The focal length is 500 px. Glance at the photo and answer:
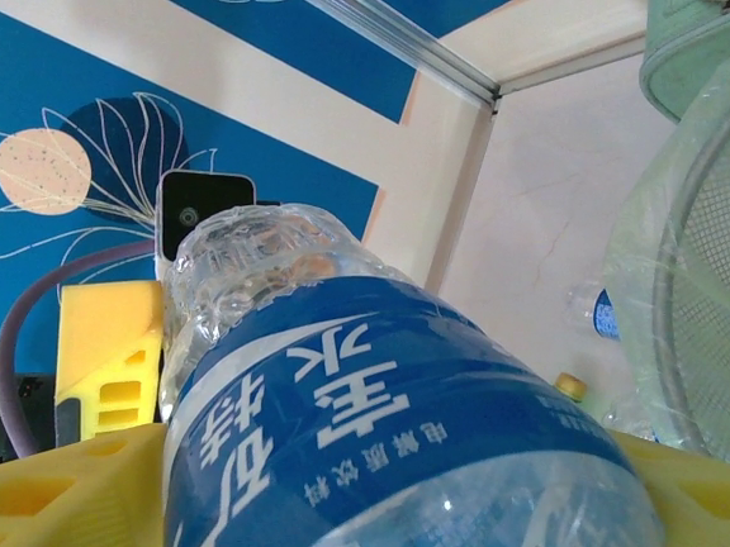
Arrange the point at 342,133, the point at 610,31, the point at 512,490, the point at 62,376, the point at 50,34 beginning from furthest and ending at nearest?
the point at 342,133, the point at 610,31, the point at 50,34, the point at 62,376, the point at 512,490

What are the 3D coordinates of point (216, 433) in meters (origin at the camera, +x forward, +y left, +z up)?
(0.069, 0.021, -0.022)

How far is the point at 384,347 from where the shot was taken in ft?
0.233

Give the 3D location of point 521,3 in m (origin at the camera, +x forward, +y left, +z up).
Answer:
(0.650, -0.207, 0.358)

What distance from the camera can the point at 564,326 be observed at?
0.581 metres

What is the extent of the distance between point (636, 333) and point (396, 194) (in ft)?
2.099

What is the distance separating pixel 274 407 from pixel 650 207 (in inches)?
8.29

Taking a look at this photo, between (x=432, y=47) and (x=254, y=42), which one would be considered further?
(x=432, y=47)

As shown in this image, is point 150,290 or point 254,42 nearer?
point 150,290

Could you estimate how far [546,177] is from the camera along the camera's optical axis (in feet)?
2.230

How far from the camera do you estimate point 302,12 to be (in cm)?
72.1

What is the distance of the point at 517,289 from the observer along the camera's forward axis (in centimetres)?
66.1

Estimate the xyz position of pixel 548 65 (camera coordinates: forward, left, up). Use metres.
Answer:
(0.754, -0.281, 0.319)

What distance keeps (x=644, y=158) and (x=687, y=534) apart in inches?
23.29

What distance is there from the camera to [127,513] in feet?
0.257

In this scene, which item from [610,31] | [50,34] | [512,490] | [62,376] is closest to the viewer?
[512,490]

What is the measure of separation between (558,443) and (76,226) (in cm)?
67.7

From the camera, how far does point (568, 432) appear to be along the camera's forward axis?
0.202 ft

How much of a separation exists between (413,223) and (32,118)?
0.553 m

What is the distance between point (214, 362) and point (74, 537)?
0.030 meters

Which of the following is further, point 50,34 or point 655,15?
point 50,34

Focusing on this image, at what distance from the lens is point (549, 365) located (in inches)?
22.89

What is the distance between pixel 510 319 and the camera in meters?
0.655
